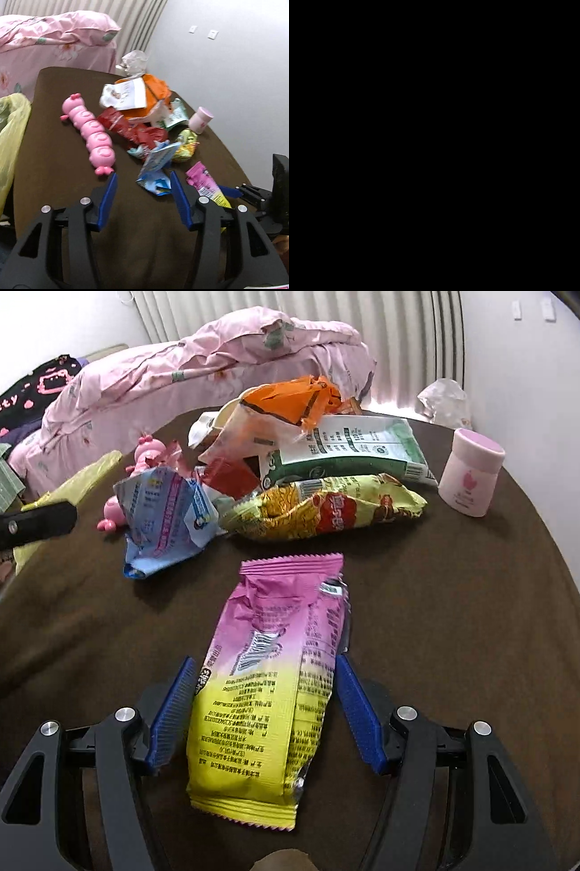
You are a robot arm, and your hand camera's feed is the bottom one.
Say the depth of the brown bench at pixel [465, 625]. Approx. 13.5 cm.
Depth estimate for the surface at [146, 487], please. Approx. 14.3 cm.
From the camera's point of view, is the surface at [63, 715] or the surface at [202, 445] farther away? The surface at [202, 445].
